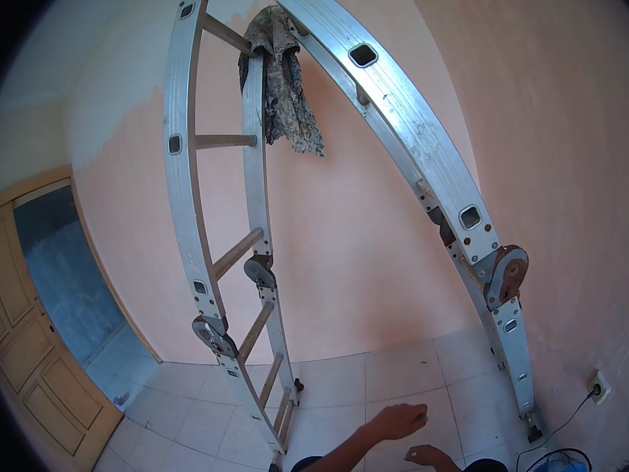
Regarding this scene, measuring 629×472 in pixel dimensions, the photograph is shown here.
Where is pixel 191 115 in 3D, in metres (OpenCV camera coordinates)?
(-0.208, -0.196, 0.326)

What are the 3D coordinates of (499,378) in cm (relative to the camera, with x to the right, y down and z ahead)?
(81.5, 65.1, 70.5)

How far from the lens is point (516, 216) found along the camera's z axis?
0.61 m

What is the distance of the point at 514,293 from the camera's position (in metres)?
0.31

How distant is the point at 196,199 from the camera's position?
375 millimetres

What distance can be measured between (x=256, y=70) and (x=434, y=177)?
21.96 inches

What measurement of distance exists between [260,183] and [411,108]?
0.47 metres

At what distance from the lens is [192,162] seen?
35.6 centimetres

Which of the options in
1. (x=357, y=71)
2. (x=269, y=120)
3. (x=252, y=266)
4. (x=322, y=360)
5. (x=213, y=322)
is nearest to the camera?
(x=357, y=71)

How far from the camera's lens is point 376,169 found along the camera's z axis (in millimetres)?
918

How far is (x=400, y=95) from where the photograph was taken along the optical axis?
0.26 m

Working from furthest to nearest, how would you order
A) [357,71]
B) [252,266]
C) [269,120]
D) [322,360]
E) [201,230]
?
[322,360], [252,266], [269,120], [201,230], [357,71]

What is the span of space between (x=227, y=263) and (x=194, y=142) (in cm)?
27.1

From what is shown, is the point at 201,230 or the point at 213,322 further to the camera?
the point at 213,322

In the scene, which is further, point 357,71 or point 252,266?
point 252,266

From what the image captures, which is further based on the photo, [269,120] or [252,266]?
[252,266]

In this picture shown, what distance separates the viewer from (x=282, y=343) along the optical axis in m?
0.87

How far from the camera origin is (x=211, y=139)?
408mm

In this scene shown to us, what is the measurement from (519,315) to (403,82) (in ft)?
1.51

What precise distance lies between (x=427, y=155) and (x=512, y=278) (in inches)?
10.44

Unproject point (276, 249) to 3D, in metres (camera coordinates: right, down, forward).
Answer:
(-0.168, 0.058, 1.075)

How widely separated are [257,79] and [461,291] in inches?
48.82

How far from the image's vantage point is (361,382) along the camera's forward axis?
1.06m
